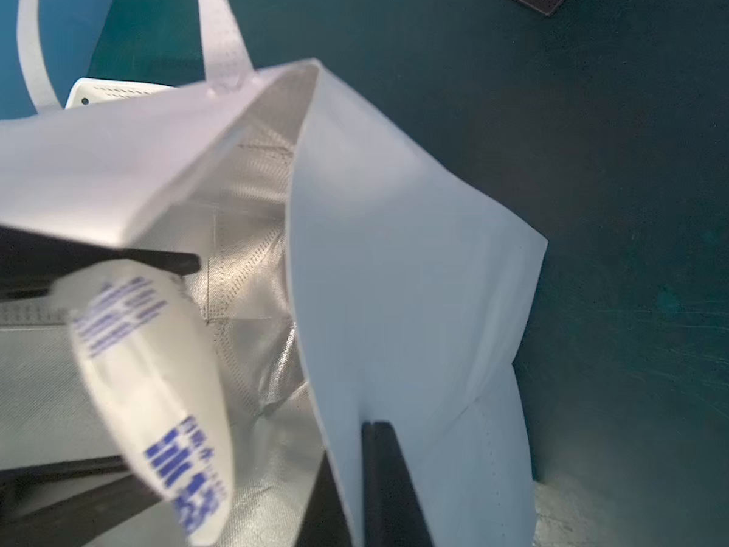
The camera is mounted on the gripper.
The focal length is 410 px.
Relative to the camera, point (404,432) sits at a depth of 5 inches.
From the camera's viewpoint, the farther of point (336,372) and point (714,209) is point (714,209).
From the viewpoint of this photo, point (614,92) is 12 inches away.
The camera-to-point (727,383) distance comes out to 10 inches.
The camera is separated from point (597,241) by 11 inches.
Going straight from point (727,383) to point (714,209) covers 4 inches.
